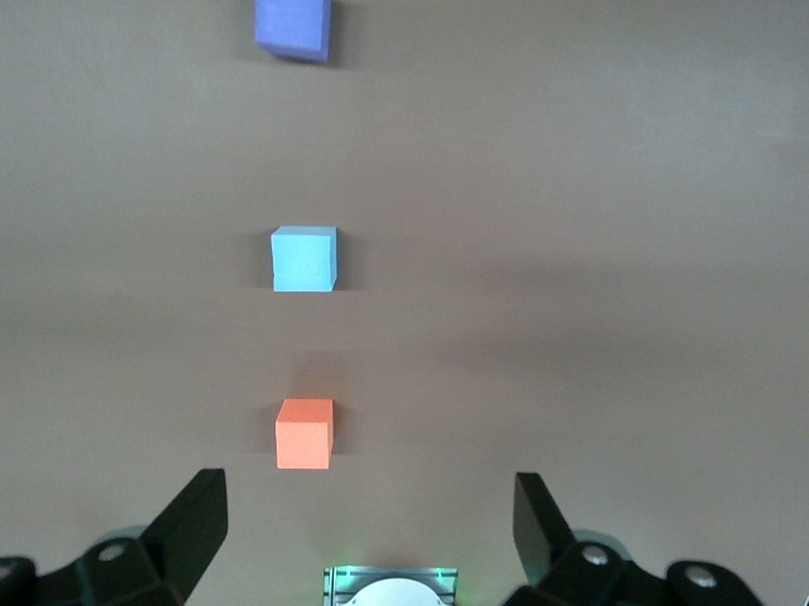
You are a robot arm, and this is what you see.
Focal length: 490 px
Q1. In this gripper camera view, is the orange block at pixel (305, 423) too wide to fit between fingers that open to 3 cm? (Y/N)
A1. Y

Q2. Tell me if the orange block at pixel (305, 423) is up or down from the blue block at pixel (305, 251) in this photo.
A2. Down

